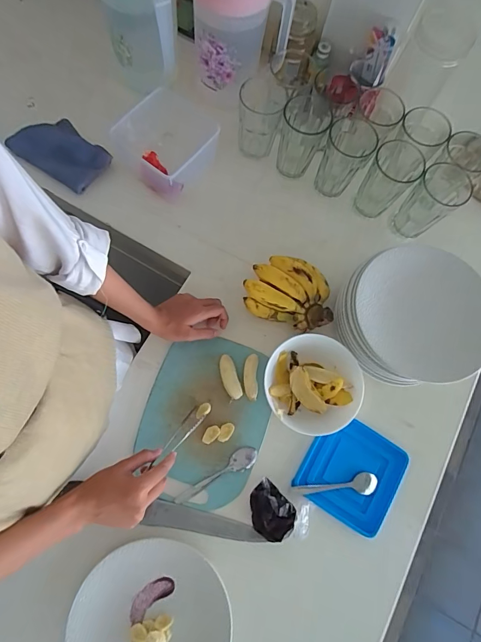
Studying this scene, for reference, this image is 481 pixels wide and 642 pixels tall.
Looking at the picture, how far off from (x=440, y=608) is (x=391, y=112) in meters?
1.398

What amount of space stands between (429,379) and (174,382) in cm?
36.6

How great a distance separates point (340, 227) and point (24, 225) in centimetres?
53.3

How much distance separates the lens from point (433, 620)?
118.0 cm

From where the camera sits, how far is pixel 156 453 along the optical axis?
505mm

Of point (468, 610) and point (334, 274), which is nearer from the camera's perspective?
point (334, 274)

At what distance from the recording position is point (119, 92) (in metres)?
0.696

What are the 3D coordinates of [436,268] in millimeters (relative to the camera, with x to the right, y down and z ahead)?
(287, -78, 562)

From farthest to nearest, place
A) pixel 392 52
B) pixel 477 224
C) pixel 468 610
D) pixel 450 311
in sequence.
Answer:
pixel 468 610, pixel 477 224, pixel 392 52, pixel 450 311

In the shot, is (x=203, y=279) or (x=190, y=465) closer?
(x=190, y=465)

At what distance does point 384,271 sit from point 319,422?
9.63 inches

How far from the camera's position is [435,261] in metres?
0.563

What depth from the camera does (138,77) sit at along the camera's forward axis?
77.2cm

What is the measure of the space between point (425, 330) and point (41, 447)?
51.1 centimetres

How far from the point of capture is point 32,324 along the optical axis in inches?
11.04

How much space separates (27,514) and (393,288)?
54.9 cm

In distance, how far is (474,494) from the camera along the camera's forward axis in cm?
130.5

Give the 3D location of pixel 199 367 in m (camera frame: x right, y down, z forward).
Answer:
(-0.064, 0.072, 0.590)

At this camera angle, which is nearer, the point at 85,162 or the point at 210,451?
the point at 210,451

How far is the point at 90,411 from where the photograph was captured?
0.425 m

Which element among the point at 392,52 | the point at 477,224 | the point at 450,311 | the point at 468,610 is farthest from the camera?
the point at 468,610

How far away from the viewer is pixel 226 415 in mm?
581

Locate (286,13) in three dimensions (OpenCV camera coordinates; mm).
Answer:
(71, -476, 580)
